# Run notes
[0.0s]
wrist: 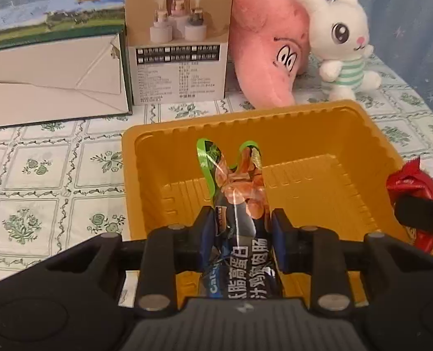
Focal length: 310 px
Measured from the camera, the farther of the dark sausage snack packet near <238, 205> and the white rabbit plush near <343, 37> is the white rabbit plush.
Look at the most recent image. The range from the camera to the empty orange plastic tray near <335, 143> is 35.5 centimeters.
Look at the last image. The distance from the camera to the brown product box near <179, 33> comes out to 35.1 centimeters.
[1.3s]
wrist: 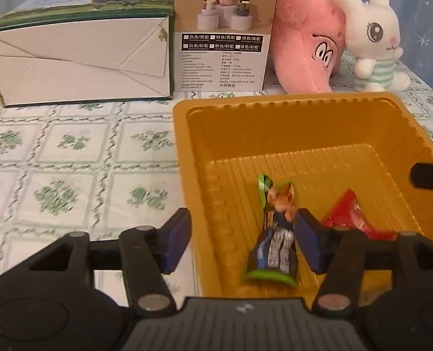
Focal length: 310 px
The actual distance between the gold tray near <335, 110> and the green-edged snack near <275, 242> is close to 16.9 centimeters.
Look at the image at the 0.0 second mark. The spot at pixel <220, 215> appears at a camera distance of 14.7 centimeters.
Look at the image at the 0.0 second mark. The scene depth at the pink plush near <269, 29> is 38.3 centimeters.
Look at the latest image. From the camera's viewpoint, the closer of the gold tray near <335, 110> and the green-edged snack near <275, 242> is the green-edged snack.
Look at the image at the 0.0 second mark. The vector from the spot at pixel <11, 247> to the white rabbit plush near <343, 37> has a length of 48.1 centimeters.
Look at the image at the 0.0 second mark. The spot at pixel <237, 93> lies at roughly 44.8 centimeters from the camera.
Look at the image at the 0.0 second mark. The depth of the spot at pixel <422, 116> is 44.0 centimeters.
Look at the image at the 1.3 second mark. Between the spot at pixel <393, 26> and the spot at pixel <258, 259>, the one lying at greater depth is the spot at pixel <393, 26>.
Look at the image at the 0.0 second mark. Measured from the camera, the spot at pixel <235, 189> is 15.0 centimeters away.
